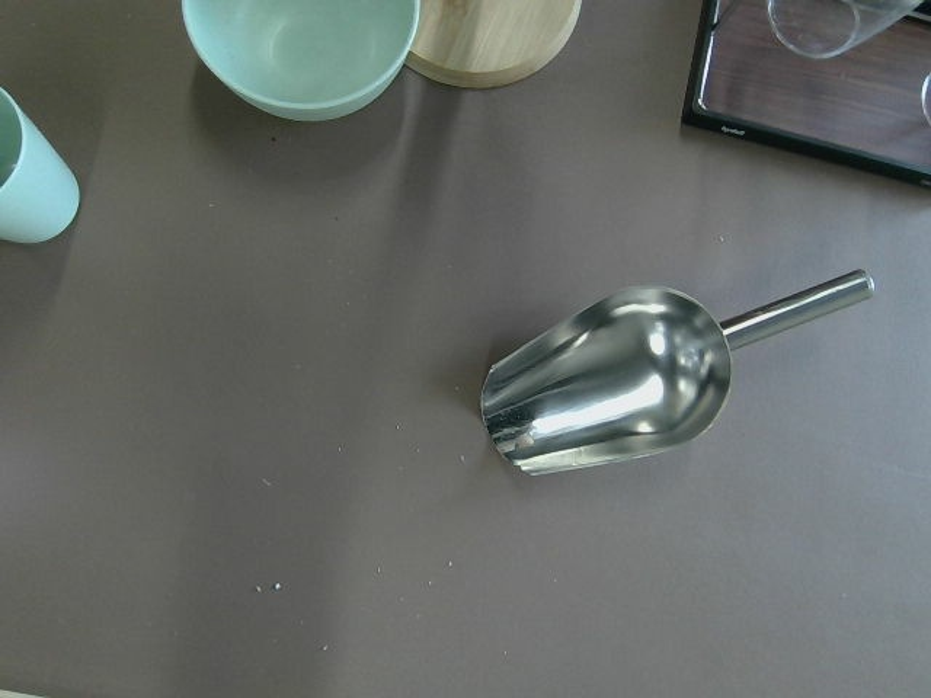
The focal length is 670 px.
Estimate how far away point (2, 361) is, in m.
0.40
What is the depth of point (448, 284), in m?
0.43
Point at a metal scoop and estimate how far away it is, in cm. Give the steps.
Location: (610, 377)
Opposite edges: (486, 427), (871, 289)
Span in the image = sqrt((871 - 486)^2 + (427 - 289)^2) = 409 px
Real span ≈ 24.0 cm
Distance = focal length * real span / span in the image = 670 * 24.0 / 409 = 39.3 cm
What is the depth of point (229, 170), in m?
0.43
